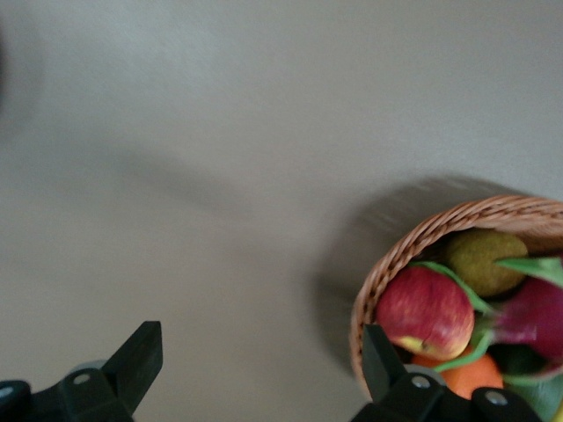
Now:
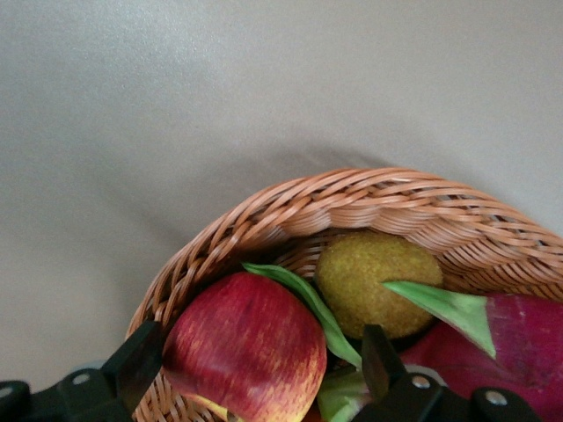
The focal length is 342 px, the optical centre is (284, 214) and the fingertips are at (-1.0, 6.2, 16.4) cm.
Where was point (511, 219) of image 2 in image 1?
out of view
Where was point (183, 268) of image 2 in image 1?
[381, 277]
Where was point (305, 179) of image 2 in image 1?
[441, 215]
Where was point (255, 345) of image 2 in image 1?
[441, 308]
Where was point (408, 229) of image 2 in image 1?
[501, 225]
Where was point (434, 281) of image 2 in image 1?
[523, 254]
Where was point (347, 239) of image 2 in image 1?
[463, 239]
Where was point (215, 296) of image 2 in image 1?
[407, 284]
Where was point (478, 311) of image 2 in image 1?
[556, 267]
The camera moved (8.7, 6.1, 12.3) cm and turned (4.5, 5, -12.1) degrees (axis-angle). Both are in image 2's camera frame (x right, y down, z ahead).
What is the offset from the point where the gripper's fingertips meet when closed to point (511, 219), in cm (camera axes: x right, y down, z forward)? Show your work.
In image 1: out of view, so can't triangulate
Depth by eye: about 15.6 cm
Right of the camera = (x - centre x) * depth / focal length = (511 - 284) * 15.6 / 342 = 10.4 cm
Down from the camera = (y - centre y) * depth / focal length = (219 - 214) * 15.6 / 342 = 0.2 cm
From the fingertips = (right, down, depth) - fingertips = (10.4, 0.2, 15.6) - (-1.0, 6.2, 16.4) = (11.4, -6.0, -0.8) cm
Would the fingertips close on that exact spot? no
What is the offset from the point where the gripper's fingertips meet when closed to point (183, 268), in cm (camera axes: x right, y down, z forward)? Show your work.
In image 1: (381, 277)
Lens distortion: small
With the camera's turn undone = (381, 277) rotated by (-4.5, -5, 12.1) degrees = (333, 320)
Parallax in x = 333 - 183 = 150 px
Pixels from centre = 333 - 284 = 49 px
Depth = (focal length * move right - pixels from centre * move ahead) / parallax = (342 * 8.7 - 49 * 12.3) / 150 = (2975.4 - 602.7) / 150 = 2372.7 / 150 = 15.8 cm
Right of the camera = (x - centre x) * depth / focal length = (183 - 284) * 15.8 / 342 = -4.7 cm
Down from the camera = (y - centre y) * depth / focal length = (268 - 214) * 15.8 / 342 = 2.5 cm
From the fingertips = (right, down, depth) - fingertips = (-4.7, 2.5, 15.8) - (-1.0, 6.2, 16.4) = (-3.7, -3.7, -0.6) cm
Would the fingertips close on that exact spot? no
